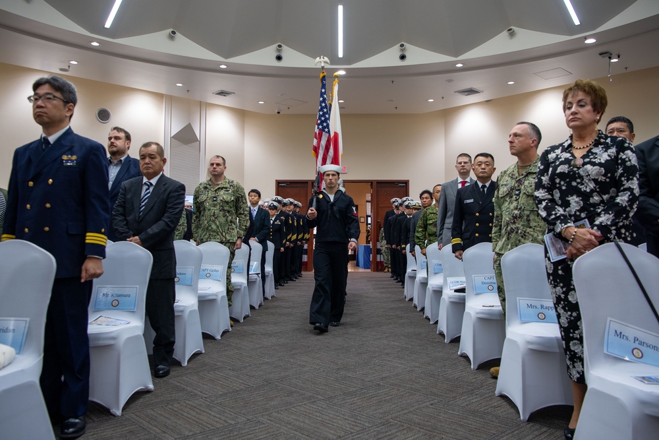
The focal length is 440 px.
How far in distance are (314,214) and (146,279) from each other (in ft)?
6.76

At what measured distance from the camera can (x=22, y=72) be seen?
902cm

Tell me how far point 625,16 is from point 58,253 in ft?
27.2

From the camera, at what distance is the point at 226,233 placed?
448 centimetres

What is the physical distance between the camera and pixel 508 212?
2.95 metres

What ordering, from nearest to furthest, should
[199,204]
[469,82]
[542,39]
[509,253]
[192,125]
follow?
[509,253] → [199,204] → [542,39] → [469,82] → [192,125]

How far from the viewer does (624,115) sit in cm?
922

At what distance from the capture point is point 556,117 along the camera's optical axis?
10352 millimetres

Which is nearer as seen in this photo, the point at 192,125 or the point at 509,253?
the point at 509,253

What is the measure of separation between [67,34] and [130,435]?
759cm

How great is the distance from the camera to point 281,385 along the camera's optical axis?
9.17 feet

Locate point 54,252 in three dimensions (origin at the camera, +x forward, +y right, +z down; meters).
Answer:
(2.10, -1.31, 0.16)

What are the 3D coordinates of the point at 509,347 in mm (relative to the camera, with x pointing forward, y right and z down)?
(2449, 1001, 712)

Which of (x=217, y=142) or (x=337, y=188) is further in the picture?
(x=217, y=142)

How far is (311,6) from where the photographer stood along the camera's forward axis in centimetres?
834

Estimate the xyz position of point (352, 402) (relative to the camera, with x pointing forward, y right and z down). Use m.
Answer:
(2.50, 0.13, 1.03)

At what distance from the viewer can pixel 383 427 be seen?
2.15m

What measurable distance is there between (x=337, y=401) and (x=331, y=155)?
3758 mm

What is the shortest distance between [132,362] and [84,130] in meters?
8.96

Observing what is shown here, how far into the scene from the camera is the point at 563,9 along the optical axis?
7125 mm

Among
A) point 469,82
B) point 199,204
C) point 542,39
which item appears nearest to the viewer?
point 199,204

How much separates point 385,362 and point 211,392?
4.33ft

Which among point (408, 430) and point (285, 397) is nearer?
point (408, 430)
